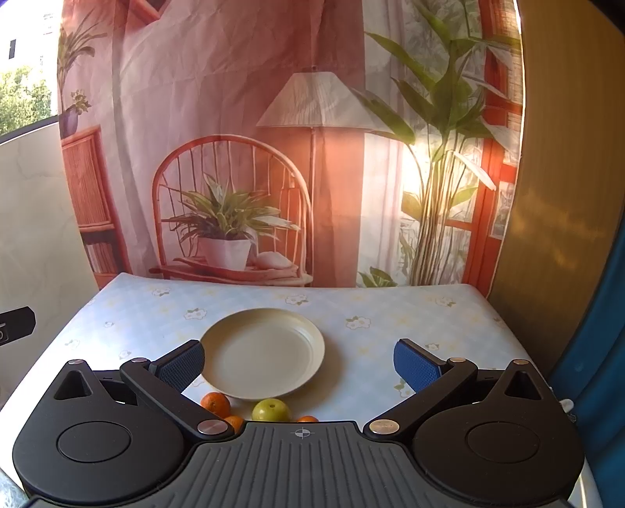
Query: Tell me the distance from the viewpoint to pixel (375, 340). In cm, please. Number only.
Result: 46.3
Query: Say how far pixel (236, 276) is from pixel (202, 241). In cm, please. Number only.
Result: 12.6
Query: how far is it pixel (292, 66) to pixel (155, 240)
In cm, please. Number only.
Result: 55.3
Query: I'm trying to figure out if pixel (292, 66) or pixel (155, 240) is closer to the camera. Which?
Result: pixel (292, 66)
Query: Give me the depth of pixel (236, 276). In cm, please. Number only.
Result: 73.7
